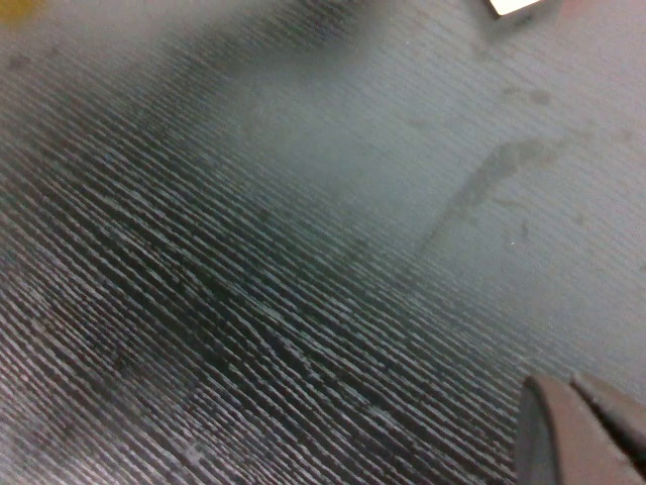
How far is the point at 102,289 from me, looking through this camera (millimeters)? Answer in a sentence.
The distance between the lens and the point at 102,289 is 307 mm.
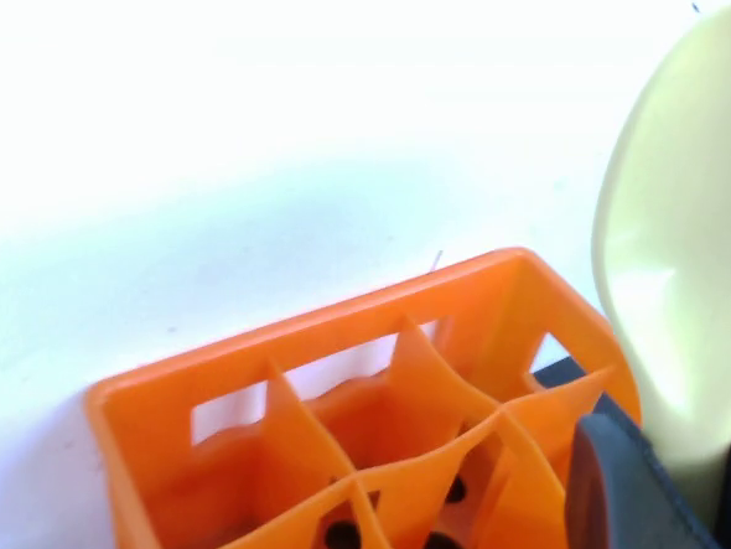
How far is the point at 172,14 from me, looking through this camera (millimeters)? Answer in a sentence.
The distance between the lens and the point at 172,14 is 214 mm.
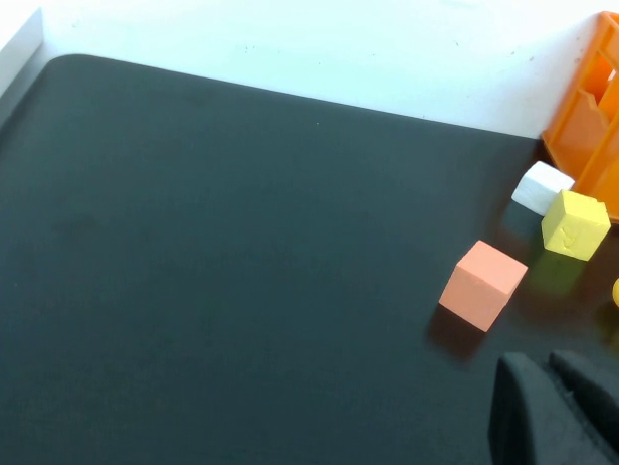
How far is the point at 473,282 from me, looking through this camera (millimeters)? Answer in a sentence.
The distance between the lens and the point at 473,282 is 392 mm.
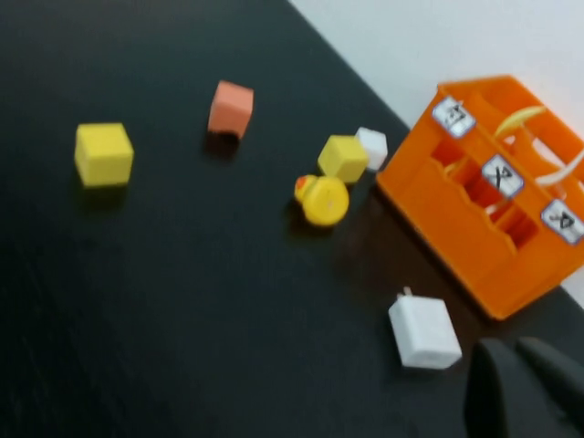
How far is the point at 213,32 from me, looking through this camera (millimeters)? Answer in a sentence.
The distance between the lens and the point at 213,32 is 663 mm.
